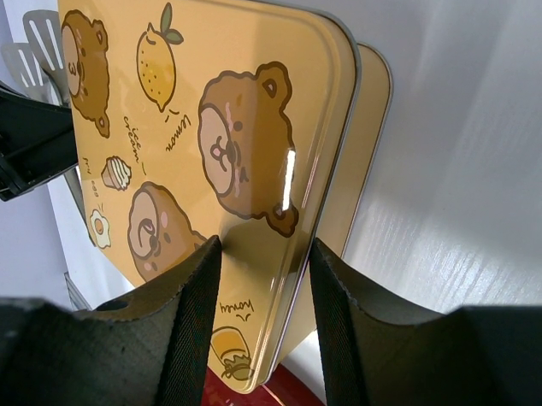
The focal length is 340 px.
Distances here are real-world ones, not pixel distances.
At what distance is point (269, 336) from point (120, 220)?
4.75 inches

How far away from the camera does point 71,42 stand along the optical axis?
18.2 centimetres

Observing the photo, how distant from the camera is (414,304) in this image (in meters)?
0.076

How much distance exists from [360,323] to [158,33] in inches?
5.09

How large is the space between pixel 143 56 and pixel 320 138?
3.65 inches

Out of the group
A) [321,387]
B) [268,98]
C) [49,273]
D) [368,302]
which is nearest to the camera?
[368,302]

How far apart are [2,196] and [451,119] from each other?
27.9 cm

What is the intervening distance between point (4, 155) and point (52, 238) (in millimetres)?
567

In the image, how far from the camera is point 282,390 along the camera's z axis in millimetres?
239

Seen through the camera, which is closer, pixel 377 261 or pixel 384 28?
pixel 384 28

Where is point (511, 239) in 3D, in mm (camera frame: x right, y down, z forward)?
(93, 14, 128)

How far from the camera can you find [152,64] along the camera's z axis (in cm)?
14.0

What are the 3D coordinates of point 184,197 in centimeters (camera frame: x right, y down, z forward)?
(-4.0, -0.2, 15.3)

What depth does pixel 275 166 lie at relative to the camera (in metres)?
0.114

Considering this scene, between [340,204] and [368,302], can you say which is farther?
[340,204]

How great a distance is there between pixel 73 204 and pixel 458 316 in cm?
61.0

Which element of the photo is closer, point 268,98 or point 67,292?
point 268,98

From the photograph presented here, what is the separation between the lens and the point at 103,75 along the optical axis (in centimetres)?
17.0

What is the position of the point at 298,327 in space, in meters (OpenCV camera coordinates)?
(0.014, 0.063, 0.167)

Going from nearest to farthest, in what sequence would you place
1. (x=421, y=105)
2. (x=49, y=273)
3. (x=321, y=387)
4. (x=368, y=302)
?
1. (x=368, y=302)
2. (x=421, y=105)
3. (x=321, y=387)
4. (x=49, y=273)

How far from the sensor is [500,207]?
0.127m

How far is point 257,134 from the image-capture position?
114 millimetres

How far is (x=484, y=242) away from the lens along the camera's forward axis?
0.442ft
